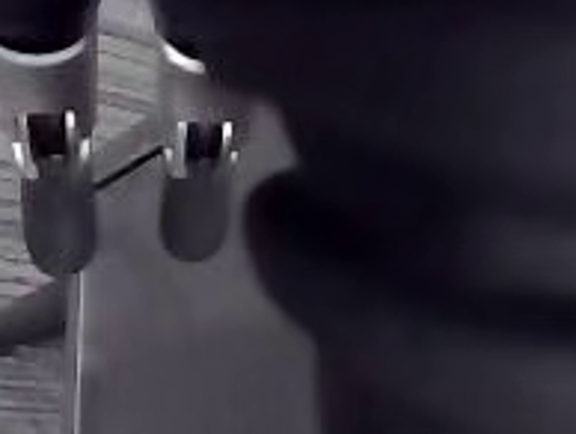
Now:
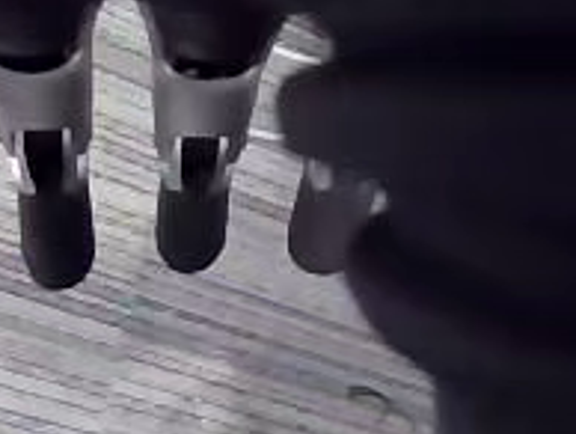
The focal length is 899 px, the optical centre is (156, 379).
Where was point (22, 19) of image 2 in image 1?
on the gripper
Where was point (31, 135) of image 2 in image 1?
on the gripper
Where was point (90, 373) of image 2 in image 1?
out of view
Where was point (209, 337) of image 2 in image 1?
out of view
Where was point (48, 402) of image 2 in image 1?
out of view
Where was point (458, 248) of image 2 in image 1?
on the gripper
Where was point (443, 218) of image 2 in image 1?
on the gripper
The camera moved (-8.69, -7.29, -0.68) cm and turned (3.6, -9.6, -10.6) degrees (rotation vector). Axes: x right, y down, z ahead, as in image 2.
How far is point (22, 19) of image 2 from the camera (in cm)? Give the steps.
Same point in image 1: it moves with the camera, so can't triangulate
Depth by eye ≈ 10.6 cm
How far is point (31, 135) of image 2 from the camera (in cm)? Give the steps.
Same point in image 1: it moves with the camera, so can't triangulate
Depth by eye ≈ 16.0 cm
